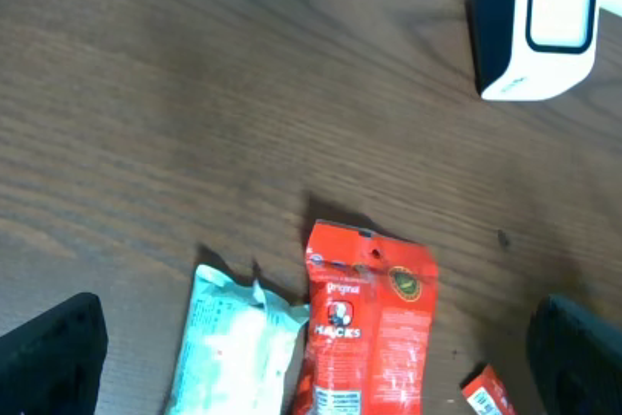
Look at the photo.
Locate the slim red packet at (484, 392) first; is the larger red snack packet at (373, 270) on its left or right side in the image?
Answer: left
To be placed on the larger red snack packet at (373, 270), does the slim red packet at (484, 392) have to go down or up in the frame?
Answer: up
